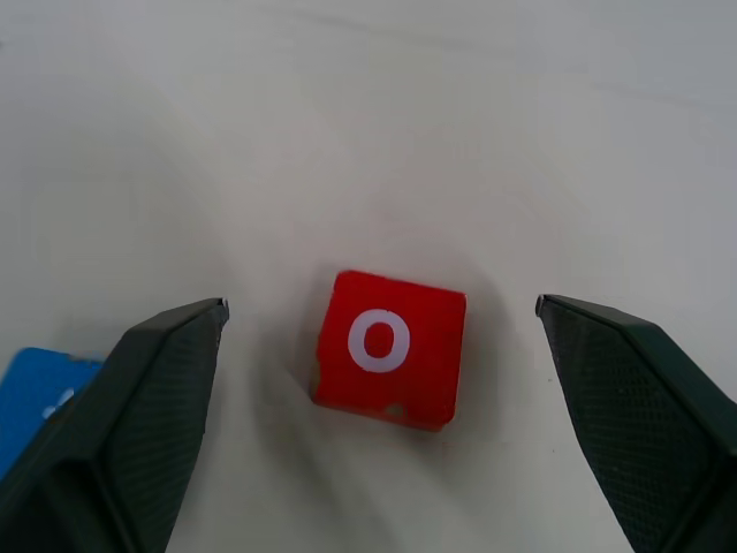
How far apart, point to point, are the point at 293,520 and the point at 485,386? In meters, please. Reply in plain English.

approx 0.053m

Give me the range from the camera to the point at 402,411. In meters, please. Reply in plain English.

The point at 402,411 sits about 0.094m away.

The point at 401,464 is how far from the camera? In meters, please. Reply in plain English.

It's 0.101m away.

What distance separates the point at 293,520 from the camera? In meters, please. Reply in plain English.

Around 0.094m.

From this vantage point, how far off is the point at 479,419? In meters, please. Reply in plain English.

Approximately 0.106m.

Please tell me the depth of the point at 351,360 as seen from the camera. In meters, please. Reply in plain English.

Estimated at 0.097m.

From this vantage point, how far off is the point at 485,386? In meters, please. Reply in plain English.

It's roughly 0.109m from the lens.

Would the point at 380,442 be more than 0.21m from the camera in this shot? Return a boolean.

false

